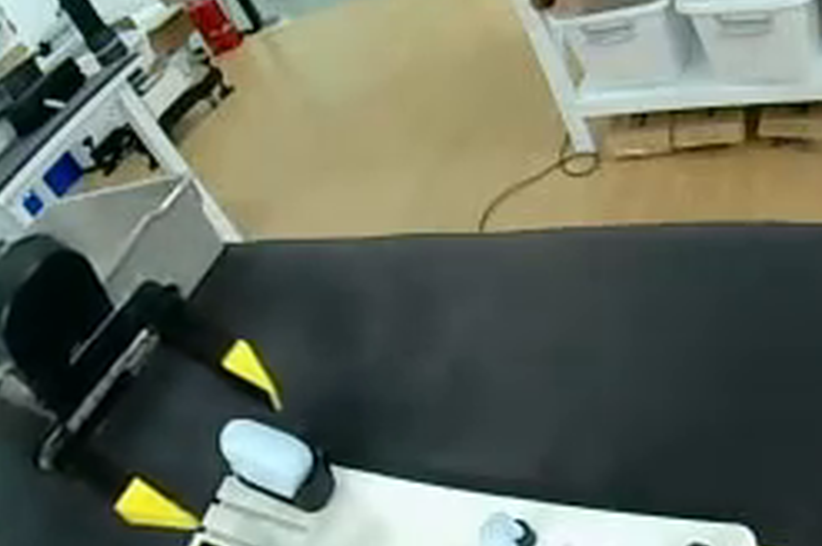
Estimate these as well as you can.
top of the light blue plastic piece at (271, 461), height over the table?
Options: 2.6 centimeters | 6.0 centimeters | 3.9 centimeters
6.0 centimeters
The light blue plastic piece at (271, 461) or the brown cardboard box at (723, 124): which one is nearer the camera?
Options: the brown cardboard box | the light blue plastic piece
the light blue plastic piece
